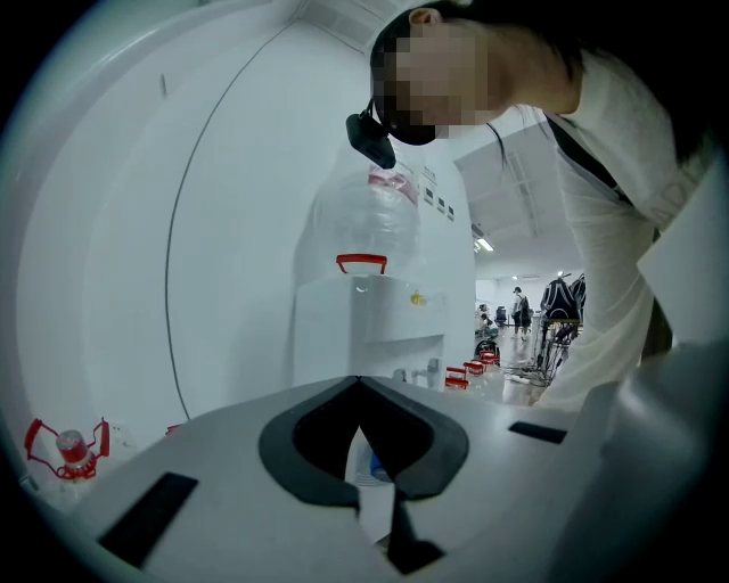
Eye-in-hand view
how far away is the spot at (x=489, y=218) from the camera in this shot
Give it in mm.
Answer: 3880mm
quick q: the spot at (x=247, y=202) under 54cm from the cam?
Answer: yes
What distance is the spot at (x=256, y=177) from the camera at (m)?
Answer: 0.381m
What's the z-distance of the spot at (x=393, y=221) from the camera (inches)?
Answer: 15.6in
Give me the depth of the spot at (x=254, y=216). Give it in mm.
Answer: 387mm
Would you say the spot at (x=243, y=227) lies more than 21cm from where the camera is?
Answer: yes
